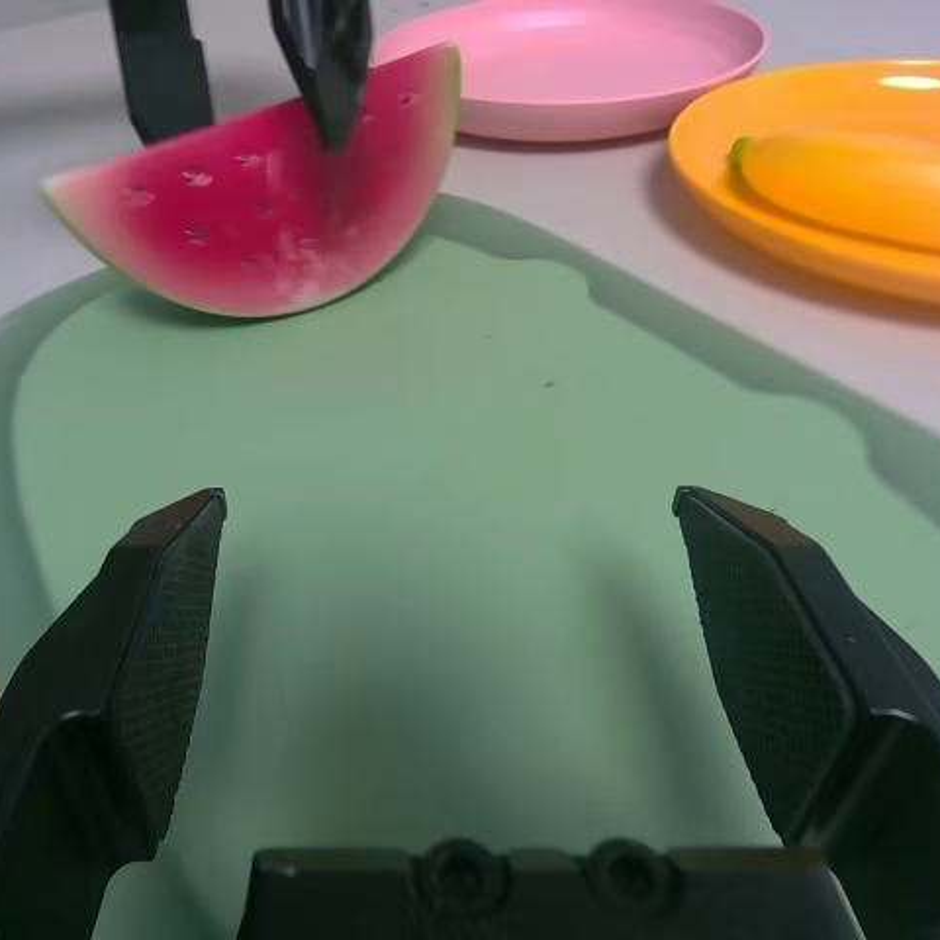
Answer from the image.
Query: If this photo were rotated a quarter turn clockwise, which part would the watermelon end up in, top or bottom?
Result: top
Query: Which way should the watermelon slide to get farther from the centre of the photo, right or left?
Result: left
